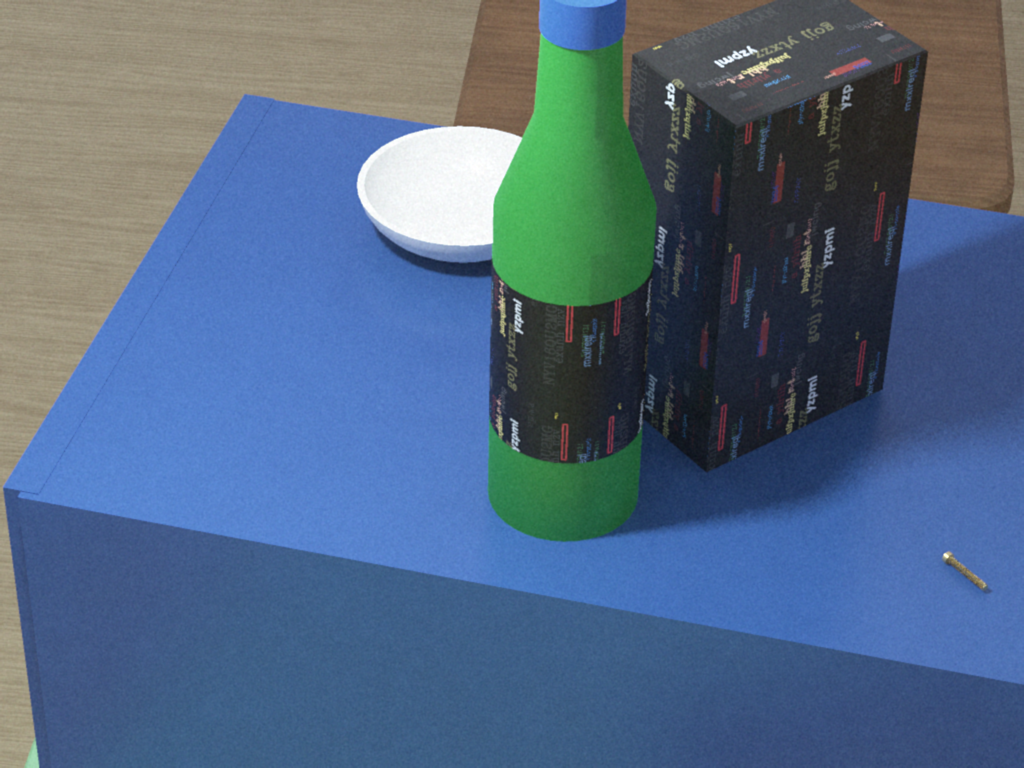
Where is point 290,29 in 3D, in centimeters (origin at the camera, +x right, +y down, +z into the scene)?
(-25.6, -40.9, 310.8)

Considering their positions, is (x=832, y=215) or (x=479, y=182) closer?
(x=832, y=215)

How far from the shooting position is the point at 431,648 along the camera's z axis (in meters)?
1.059

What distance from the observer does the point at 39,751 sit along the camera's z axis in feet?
3.810

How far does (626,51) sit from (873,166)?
118.5cm

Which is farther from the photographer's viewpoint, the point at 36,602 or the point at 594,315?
the point at 36,602

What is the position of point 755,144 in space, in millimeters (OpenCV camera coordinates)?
(90, -88, 992)

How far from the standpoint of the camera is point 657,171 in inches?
40.68

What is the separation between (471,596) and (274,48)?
82.94 inches

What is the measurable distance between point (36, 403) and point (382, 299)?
1452mm

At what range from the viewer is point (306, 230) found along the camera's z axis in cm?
121.0

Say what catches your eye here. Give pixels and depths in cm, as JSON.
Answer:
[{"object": "bolt", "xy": [963, 570], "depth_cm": 103.7}, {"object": "bottle", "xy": [571, 291], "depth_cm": 97.4}]

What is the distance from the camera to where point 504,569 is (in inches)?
40.82

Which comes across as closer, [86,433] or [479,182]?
[86,433]

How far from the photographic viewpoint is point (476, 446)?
1094mm

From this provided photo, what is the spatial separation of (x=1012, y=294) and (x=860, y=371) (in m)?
0.110

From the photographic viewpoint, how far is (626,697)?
1048mm

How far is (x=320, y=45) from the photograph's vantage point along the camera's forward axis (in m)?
3.082
